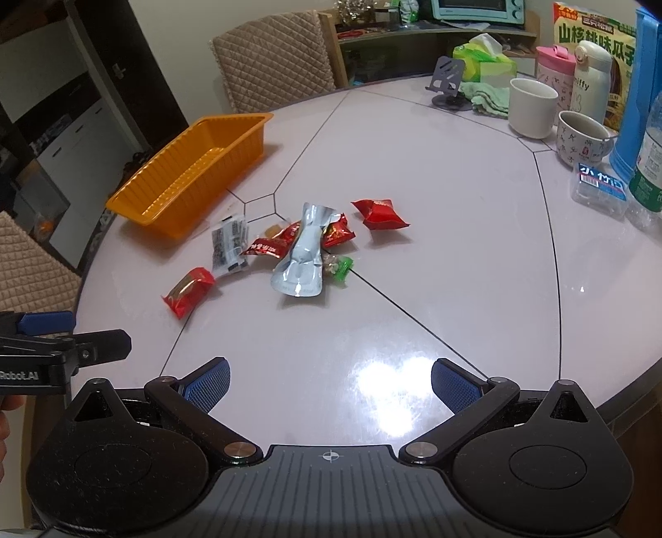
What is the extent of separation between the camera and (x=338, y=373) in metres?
0.258

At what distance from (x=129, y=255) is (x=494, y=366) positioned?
528mm

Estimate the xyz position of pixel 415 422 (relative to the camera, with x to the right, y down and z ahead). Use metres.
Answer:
(0.067, 0.107, 0.220)

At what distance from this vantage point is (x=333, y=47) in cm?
85.1

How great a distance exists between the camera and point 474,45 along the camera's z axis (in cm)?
46.5

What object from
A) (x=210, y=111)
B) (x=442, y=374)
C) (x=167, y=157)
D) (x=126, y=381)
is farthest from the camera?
(x=210, y=111)

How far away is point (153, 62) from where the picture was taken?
1.937m

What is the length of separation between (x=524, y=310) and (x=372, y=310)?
146mm

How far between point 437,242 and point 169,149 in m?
0.510

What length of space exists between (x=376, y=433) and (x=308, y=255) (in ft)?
0.573

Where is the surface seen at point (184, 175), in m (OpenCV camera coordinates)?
(-0.283, -0.215, 0.528)

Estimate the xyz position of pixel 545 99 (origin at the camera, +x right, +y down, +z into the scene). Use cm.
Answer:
(31.8, -27.5, 31.2)

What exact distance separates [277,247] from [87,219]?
2425mm

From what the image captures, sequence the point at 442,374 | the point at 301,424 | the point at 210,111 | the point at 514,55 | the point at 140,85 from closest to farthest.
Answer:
the point at 442,374, the point at 301,424, the point at 514,55, the point at 210,111, the point at 140,85

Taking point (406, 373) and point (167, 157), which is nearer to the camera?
point (406, 373)

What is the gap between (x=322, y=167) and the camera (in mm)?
433

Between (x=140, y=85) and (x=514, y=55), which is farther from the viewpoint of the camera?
(x=140, y=85)

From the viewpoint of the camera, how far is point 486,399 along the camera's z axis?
75 mm

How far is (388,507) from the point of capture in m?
0.042

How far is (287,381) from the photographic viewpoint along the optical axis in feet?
0.863

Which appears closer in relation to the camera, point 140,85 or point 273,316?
point 273,316

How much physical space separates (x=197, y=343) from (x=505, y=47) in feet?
4.895

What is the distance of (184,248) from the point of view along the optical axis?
1.321 ft
